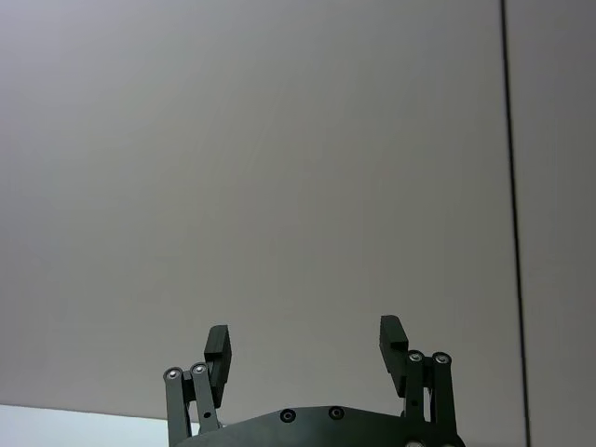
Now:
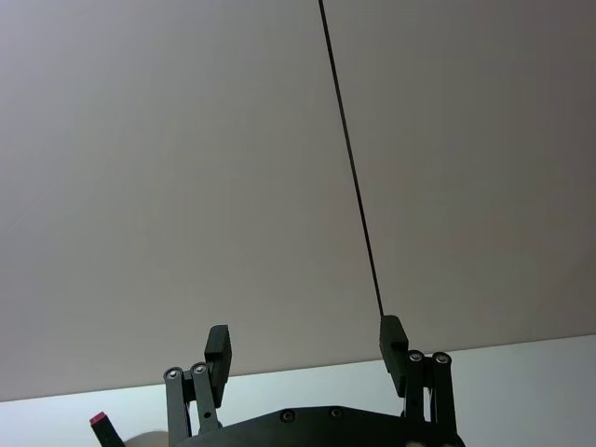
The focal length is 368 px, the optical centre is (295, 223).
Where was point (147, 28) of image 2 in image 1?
[277, 19]
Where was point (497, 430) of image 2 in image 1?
out of view
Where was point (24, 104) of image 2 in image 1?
[134, 101]
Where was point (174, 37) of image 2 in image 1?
[307, 30]
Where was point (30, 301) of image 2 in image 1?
[109, 310]
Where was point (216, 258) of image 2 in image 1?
[318, 292]
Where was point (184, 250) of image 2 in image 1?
[282, 277]
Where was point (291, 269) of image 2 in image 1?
[410, 317]
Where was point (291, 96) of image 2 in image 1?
[443, 104]
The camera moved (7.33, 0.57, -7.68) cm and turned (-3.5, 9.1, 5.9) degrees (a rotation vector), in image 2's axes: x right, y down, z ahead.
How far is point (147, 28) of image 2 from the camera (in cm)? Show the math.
Match in image 1: (277, 19)
Lens distortion: small
With the camera's turn undone = (277, 19) rotated by (3.5, -9.1, -5.9) degrees = (192, -11)
Shift in x = 192 − 147 = 45 px
Pixels from centre = 192 − 295 = -103 px
Depth = (focal length × move right − pixels from centre × move ahead) / shift = (368 × 7.33 − (-103) × (-7.68)) / 45 = (2697.44 − 791.04) / 45 = 1906.4 / 45 = 42.4 cm
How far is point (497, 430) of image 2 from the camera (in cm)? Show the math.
Match in image 1: out of view, so can't triangulate
Depth ≈ 37.7 cm
